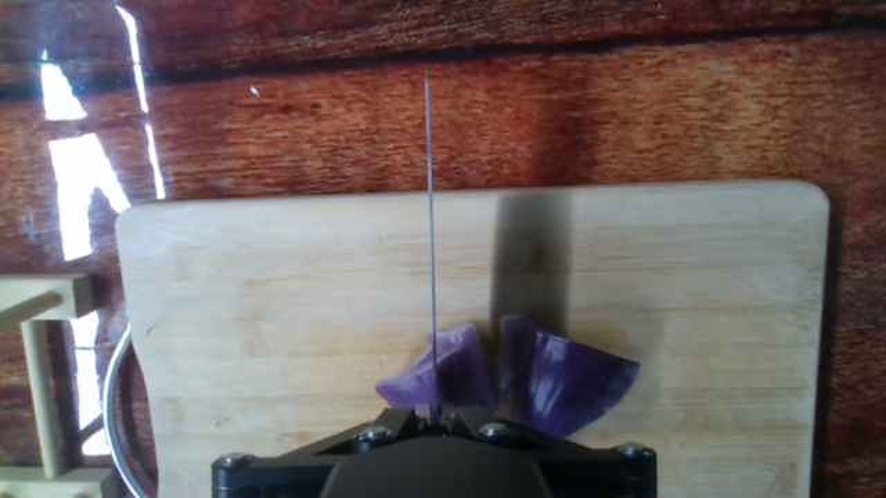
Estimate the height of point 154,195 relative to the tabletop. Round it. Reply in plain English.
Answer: Relative to the tabletop, the height of point 154,195 is 0 cm.
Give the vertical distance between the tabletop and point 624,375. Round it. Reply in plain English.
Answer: Measured up from the tabletop, point 624,375 is at 3 cm.
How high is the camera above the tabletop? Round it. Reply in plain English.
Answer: The lens's height over the tabletop is 31 cm.
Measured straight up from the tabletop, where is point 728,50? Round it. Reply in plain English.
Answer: Measured up from the tabletop, point 728,50 is at 0 cm.
